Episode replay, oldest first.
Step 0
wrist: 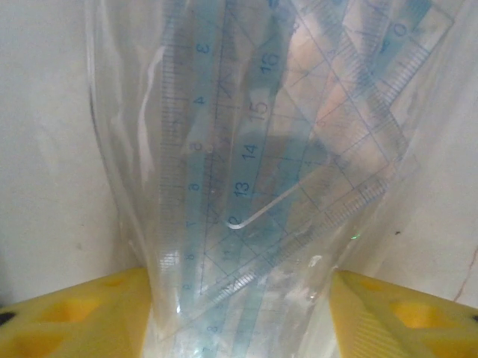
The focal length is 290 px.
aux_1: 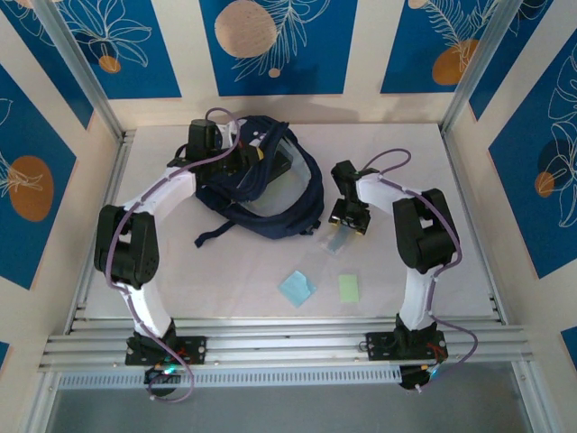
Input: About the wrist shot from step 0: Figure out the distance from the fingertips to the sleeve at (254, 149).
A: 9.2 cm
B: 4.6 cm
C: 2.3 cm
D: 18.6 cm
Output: B: 4.6 cm
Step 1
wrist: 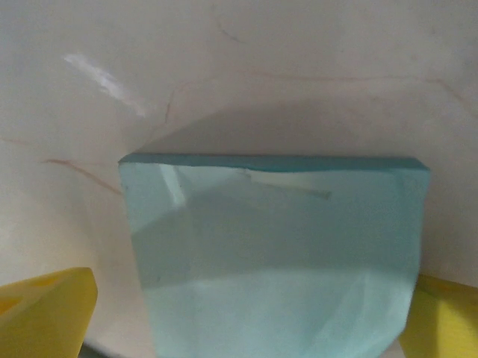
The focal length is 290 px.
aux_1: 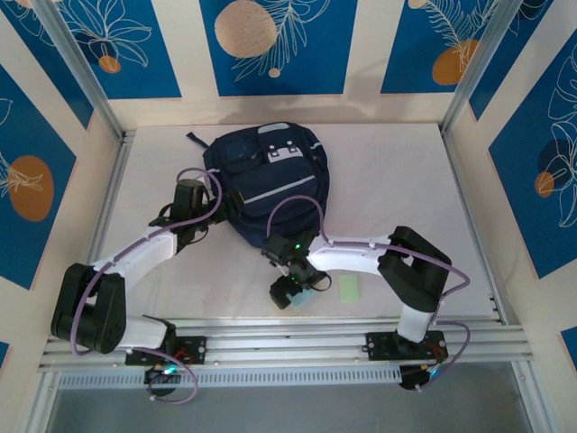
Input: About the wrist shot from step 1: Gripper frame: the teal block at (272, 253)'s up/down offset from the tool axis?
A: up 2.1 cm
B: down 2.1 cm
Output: A: up 2.1 cm
